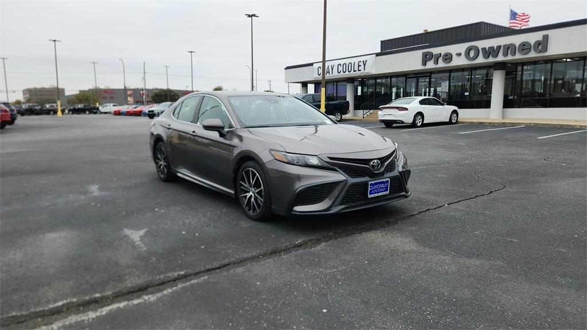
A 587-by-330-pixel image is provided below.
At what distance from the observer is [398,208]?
17.0 ft

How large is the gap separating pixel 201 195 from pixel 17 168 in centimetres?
442

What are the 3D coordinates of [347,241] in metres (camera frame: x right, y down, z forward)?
(0.53, 0.75, 4.04)

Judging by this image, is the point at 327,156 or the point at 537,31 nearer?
the point at 327,156

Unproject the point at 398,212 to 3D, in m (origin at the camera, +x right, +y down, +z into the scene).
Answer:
(1.28, 0.58, 5.02)

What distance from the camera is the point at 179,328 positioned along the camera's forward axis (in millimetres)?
2541

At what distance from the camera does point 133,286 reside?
10.1 ft

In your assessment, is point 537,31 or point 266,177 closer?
point 266,177

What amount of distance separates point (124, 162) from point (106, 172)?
1.28 m

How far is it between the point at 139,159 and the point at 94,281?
6486mm

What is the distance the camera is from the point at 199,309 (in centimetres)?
275

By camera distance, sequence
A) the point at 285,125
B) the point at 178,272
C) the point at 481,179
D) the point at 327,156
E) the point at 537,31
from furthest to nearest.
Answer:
1. the point at 537,31
2. the point at 481,179
3. the point at 285,125
4. the point at 327,156
5. the point at 178,272

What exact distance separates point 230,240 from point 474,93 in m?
23.9

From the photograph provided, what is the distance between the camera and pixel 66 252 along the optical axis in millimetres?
3684

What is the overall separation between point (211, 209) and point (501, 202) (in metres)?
3.84

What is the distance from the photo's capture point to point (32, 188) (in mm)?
6051

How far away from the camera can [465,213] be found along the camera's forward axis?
498 cm

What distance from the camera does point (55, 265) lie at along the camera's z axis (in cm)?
342

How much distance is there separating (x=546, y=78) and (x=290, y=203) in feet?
72.8

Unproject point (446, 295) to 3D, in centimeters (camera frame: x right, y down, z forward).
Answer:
(112, 95, 301)

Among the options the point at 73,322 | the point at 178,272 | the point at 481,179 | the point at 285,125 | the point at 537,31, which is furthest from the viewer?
the point at 537,31

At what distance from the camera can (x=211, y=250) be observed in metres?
3.78

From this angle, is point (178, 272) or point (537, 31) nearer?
point (178, 272)
